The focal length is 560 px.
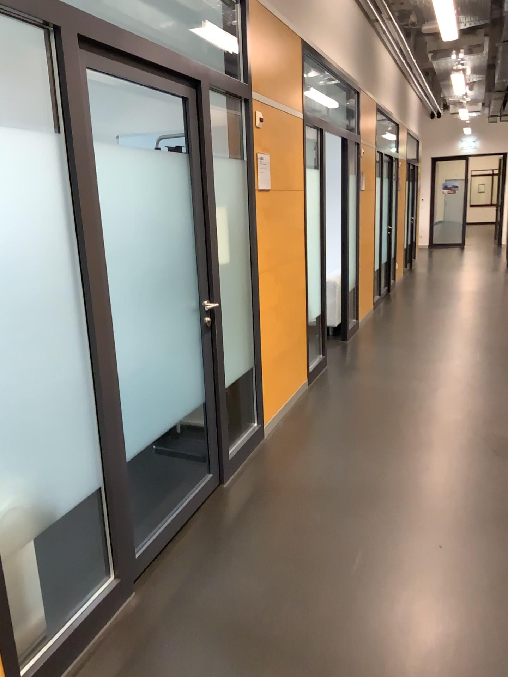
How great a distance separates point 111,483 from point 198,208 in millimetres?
1354

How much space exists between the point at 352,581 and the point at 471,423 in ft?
6.13

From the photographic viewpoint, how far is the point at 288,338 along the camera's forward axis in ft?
13.7

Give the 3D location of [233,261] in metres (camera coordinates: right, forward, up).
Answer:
(-0.11, 3.23, 0.40)

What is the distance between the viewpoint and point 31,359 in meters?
1.72

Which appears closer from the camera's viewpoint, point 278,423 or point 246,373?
point 246,373

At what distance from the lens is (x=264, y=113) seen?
3.44 meters

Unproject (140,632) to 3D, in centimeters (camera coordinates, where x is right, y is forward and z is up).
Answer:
(-41, 205, -109)

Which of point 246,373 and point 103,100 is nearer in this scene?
point 246,373

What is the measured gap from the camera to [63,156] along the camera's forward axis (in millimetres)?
1867

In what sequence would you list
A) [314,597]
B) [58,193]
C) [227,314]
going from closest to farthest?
[58,193] → [314,597] → [227,314]

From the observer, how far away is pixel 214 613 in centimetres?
212

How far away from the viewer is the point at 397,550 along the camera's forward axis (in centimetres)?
246

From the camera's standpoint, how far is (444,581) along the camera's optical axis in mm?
2254

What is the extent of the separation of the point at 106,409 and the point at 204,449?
1.48 meters

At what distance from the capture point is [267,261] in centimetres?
365

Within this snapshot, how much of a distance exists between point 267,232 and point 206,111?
39.3 inches

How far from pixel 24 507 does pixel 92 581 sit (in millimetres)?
759

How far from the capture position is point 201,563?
2424mm

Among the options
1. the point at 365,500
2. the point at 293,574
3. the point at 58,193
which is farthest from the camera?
the point at 365,500

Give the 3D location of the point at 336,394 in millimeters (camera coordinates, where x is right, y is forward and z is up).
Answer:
(659, 4473, -499)

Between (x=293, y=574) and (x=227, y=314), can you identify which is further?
(x=227, y=314)

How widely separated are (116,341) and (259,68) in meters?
2.08
